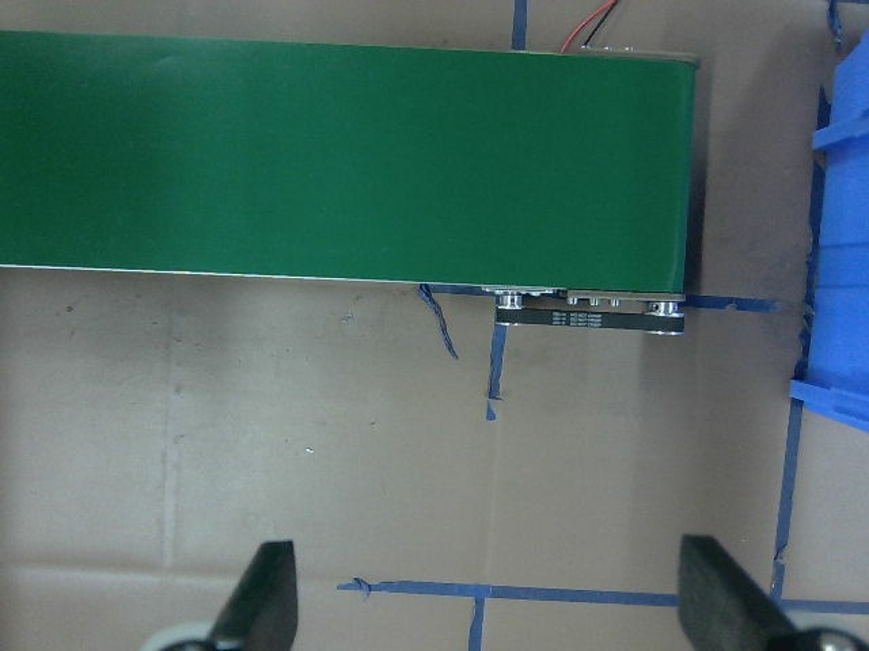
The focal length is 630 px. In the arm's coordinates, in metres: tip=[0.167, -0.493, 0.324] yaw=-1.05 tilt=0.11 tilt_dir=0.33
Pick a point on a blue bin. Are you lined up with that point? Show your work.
Blue bin: at (834, 387)
Spot straight below the gripper: (446, 398)
Offset right in the picture ≈ 0.275 m
Offset up in the picture ≈ 0.006 m
Picture right, in the arm's axes = (cos(yaw), sin(yaw)) = (cos(-1.05), sin(-1.05)) = (0.498, -0.867)
Picture up, in the arm's axes = (-sin(yaw), cos(yaw)) = (0.867, 0.498)
Move = offset right × picture right + offset up × picture up = 0.275 × (0.498, -0.867) + 0.006 × (0.867, 0.498) = (0.142, -0.235) m
Goal = tip + move = (0.167, -0.493) + (0.142, -0.235) = (0.309, -0.728) m
Length of the move = √(0.142² + (-0.235)²) = 0.275 m
Lined up (within 0.02 m)? 0.275 ≥ 0.02, so no
